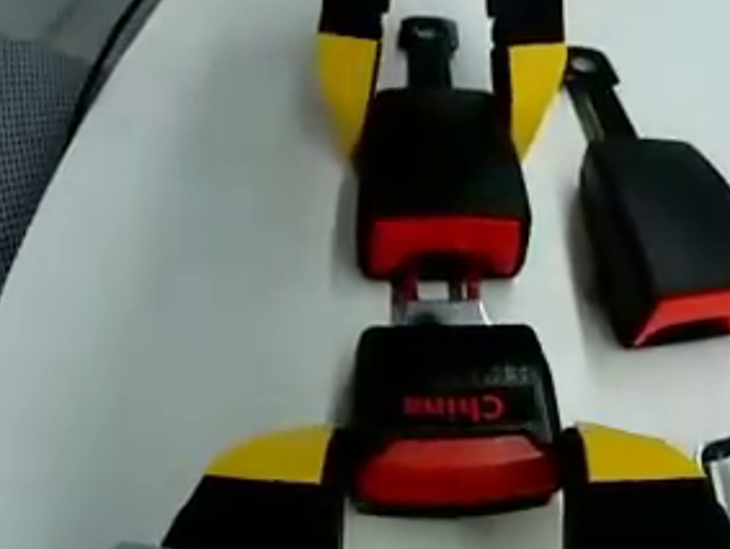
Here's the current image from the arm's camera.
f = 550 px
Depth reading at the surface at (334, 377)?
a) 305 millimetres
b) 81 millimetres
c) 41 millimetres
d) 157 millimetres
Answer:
d
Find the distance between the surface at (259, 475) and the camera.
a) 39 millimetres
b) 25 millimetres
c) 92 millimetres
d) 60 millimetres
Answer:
c
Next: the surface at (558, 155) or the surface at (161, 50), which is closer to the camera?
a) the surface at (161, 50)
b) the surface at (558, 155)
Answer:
b
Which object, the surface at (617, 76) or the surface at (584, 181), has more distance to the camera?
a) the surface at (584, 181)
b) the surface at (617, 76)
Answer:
b
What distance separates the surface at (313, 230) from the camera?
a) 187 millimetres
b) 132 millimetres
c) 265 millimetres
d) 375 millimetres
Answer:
a
